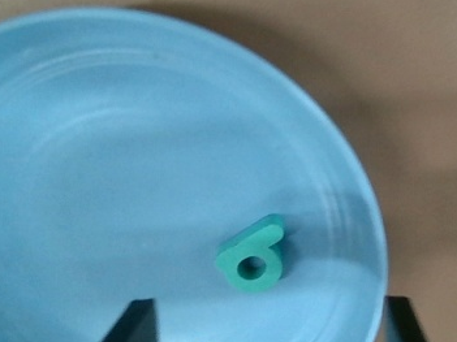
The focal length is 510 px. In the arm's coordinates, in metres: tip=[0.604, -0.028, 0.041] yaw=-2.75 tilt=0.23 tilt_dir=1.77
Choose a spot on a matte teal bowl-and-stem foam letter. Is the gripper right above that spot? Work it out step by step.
Matte teal bowl-and-stem foam letter: pixel (254, 255)
Spot straight below the gripper: (281, 252)
Offset right in the picture ≈ -0.011 m
Offset up in the picture ≈ -0.001 m
Picture right, in the arm's axes = (cos(yaw), sin(yaw)) = (cos(-2.75), sin(-2.75)) = (-0.924, -0.382)
Picture up, in the arm's axes = (-sin(yaw), cos(yaw)) = (0.382, -0.924)
Move = offset right × picture right + offset up × picture up = -0.011 × (-0.924, -0.382) + (-0.001) × (0.382, -0.924) = (0.010, 0.005) m
Target = tip + move = (0.604, -0.028) + (0.010, 0.005) = (0.614, -0.023) m
Distance to move = √(0.010² + 0.005²) = 0.011 m
Lined up (within 0.02 m)? 0.011 < 0.02, so yes
